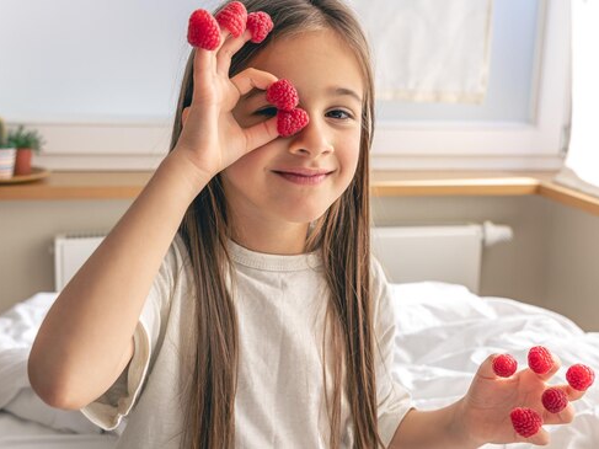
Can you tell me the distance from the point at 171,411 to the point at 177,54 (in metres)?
1.45

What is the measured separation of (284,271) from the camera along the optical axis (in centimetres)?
125

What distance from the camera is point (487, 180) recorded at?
8.31 ft

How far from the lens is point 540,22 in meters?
2.67

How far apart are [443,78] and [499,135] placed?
0.79 feet

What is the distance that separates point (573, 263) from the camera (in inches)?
100

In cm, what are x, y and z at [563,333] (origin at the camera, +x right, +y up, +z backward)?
(49, -20, -178)

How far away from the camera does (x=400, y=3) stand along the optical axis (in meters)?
2.50

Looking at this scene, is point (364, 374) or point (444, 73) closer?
point (364, 374)

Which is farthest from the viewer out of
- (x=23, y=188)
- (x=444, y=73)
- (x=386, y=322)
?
(x=444, y=73)

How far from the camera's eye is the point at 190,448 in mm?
1193

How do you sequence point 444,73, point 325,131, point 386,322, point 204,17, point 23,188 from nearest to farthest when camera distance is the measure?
1. point 204,17
2. point 325,131
3. point 386,322
4. point 23,188
5. point 444,73

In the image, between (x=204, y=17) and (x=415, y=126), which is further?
(x=415, y=126)

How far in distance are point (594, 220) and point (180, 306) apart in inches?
61.4

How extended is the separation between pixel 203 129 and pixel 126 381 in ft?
1.06

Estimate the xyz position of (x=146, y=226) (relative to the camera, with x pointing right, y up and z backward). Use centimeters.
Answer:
(-15, 0, -95)

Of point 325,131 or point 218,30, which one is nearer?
point 218,30

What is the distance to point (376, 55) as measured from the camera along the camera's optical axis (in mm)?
2505

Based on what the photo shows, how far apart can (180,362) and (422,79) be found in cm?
156

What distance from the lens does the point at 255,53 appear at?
1.14 m

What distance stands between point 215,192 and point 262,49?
0.66ft

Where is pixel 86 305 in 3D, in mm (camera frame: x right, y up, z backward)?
(-203, -77, -911)

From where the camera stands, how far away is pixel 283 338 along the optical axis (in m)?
1.24
